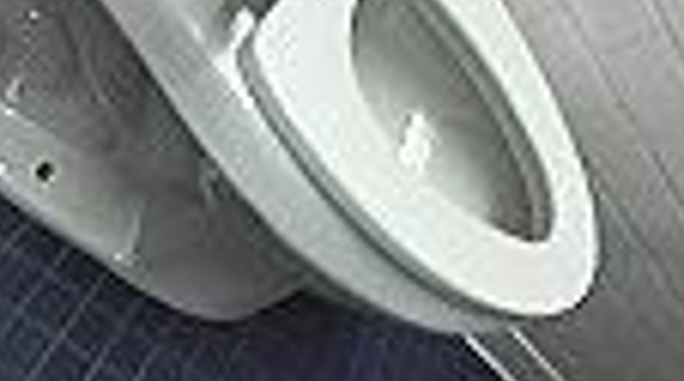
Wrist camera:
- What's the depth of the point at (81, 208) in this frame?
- 65.3 cm
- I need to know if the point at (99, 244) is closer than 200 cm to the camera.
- Yes
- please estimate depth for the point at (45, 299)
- 63.7 cm
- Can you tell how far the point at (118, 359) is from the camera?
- 66.4 cm
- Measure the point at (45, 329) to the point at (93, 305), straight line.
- 5.9 cm
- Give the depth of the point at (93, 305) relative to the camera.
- 66.8 cm
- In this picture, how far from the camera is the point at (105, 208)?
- 66.4 cm
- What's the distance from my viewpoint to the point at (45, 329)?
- 62.6 cm
